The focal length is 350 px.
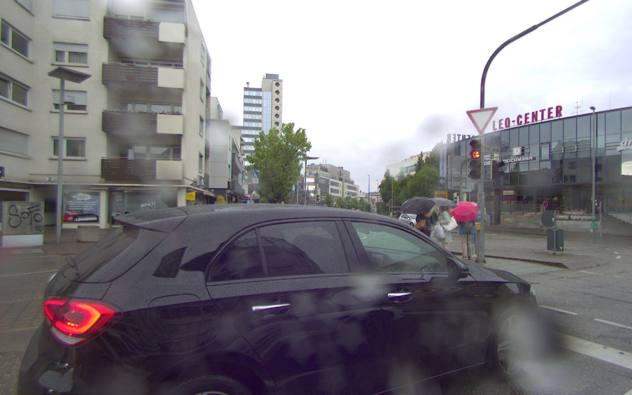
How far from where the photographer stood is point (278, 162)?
30.0 meters

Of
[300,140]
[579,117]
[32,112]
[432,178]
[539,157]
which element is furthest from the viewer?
[432,178]

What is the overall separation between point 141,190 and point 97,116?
5017 millimetres

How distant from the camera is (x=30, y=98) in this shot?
20.7 m

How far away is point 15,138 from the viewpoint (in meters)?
19.6

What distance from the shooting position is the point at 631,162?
3451 cm

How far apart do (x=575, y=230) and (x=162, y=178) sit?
3883 cm

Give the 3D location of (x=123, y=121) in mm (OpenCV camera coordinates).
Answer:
(-12914, -4918, 23342)

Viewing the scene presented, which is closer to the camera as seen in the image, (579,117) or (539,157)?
(579,117)

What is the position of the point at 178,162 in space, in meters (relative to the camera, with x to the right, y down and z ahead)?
(-8.53, -2.06, 21.61)

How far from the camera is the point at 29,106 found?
2070 centimetres

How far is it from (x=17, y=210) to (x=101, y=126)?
10585 millimetres

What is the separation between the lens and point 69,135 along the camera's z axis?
21101 mm

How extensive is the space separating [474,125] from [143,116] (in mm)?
18996

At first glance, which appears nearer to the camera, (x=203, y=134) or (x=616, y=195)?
(x=203, y=134)

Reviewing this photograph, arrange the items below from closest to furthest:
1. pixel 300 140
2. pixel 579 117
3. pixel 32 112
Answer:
pixel 32 112 → pixel 300 140 → pixel 579 117

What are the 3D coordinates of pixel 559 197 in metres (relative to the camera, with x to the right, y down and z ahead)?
(30.75, 0.02, 45.10)

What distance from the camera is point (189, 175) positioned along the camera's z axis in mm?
23829

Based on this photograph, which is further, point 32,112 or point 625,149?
point 625,149

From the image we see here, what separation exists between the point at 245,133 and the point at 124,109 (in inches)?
323

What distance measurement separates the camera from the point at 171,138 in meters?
23.4

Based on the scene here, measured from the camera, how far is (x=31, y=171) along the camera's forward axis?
2069 centimetres

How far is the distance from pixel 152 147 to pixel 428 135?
23960 millimetres
